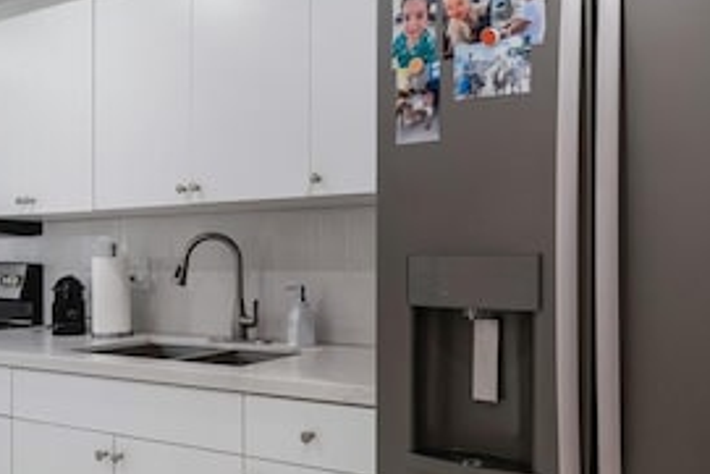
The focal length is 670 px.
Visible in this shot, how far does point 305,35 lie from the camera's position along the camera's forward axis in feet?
6.58

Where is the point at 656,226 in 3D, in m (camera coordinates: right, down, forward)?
(0.47, -0.01, 1.01)

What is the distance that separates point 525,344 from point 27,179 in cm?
225

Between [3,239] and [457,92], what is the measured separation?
2.85m

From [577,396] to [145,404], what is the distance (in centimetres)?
125

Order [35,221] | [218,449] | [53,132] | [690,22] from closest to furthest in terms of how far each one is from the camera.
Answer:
[690,22], [218,449], [53,132], [35,221]

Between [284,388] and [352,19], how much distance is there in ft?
3.43

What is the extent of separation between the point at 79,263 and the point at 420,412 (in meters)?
2.26

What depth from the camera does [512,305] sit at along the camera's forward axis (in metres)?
1.10

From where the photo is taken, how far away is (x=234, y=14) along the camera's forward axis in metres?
2.15

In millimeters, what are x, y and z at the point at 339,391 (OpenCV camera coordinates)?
(-33, 357, 1525)

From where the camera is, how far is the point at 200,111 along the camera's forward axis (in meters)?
2.22

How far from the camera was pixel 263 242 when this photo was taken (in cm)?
251

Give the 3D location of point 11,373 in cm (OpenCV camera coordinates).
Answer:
(-109, 44, 216)

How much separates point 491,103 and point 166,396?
3.91ft

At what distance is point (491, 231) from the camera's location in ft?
3.74

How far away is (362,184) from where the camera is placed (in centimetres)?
190

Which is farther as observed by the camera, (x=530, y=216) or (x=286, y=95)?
(x=286, y=95)

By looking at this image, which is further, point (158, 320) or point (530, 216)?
point (158, 320)

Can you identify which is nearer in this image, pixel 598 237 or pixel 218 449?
pixel 598 237

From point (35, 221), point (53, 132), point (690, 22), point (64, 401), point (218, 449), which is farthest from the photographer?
point (35, 221)

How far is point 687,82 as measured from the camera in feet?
3.28

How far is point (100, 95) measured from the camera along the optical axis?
2.47m
